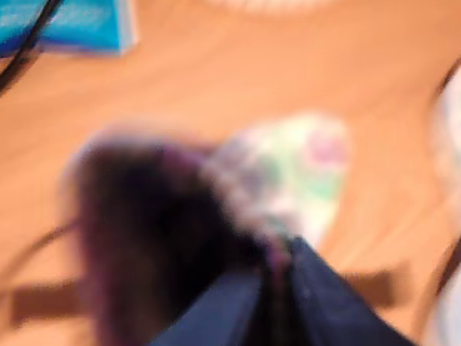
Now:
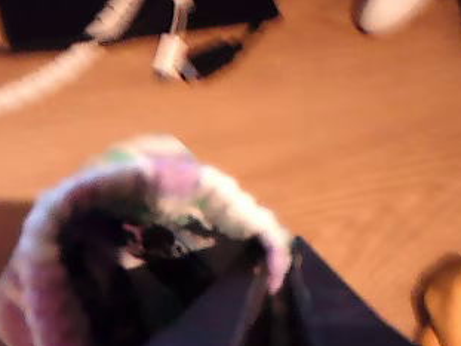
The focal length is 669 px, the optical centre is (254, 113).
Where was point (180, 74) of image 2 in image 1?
out of view
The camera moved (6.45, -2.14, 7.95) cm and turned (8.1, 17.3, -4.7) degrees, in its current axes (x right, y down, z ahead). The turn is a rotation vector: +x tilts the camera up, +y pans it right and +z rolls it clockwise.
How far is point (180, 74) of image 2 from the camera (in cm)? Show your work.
In image 1: out of view, so can't triangulate
Depth ≈ 41.3 cm
